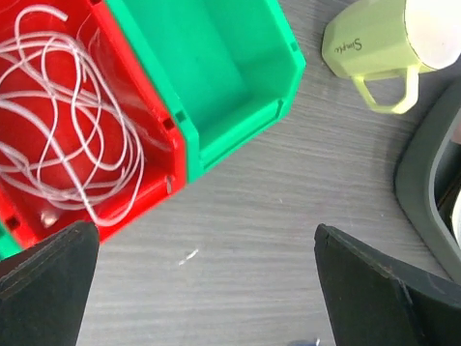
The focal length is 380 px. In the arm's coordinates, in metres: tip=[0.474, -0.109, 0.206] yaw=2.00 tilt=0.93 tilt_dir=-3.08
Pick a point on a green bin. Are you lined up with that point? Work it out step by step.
Green bin: at (197, 11)
Where the gripper would land if it went straight down: (122, 201)
Gap right in the image ~ 0.075 m
Gap up in the image ~ 0.165 m
Image right, in the arm's axes = (cos(yaw), sin(yaw)) = (cos(2.00), sin(2.00)) = (-0.416, 0.909)
Image up, in the arm's axes = (-sin(yaw), cos(yaw)) = (-0.909, -0.416)
Move = gap right * image right + gap up * image up = 0.075 * (-0.416, 0.909) + 0.165 * (-0.909, -0.416) = (-0.181, 0.000) m
Target = tip + move = (0.474, -0.109) + (-0.181, 0.000) = (0.293, -0.109) m
Distance to move = sqrt((-0.181)**2 + 0.000**2) = 0.181 m
Lined up (within 0.02 m)? 0.181 >= 0.02, so no
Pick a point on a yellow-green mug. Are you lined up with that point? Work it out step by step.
Yellow-green mug: at (405, 30)
Where the gripper would land if it went straight down: (122, 201)
Gap right in the image ~ 0.208 m
Gap up in the image ~ 0.136 m
Image right, in the arm's axes = (cos(yaw), sin(yaw)) = (cos(2.00), sin(2.00)) = (-0.416, 0.909)
Image up, in the arm's axes = (-sin(yaw), cos(yaw)) = (-0.909, -0.416)
Move = gap right * image right + gap up * image up = 0.208 * (-0.416, 0.909) + 0.136 * (-0.909, -0.416) = (-0.210, 0.132) m
Target = tip + move = (0.474, -0.109) + (-0.210, 0.132) = (0.264, 0.023) m
Distance to move = sqrt((-0.210)**2 + 0.132**2) = 0.248 m
Lined up (within 0.02 m)? 0.248 >= 0.02, so no
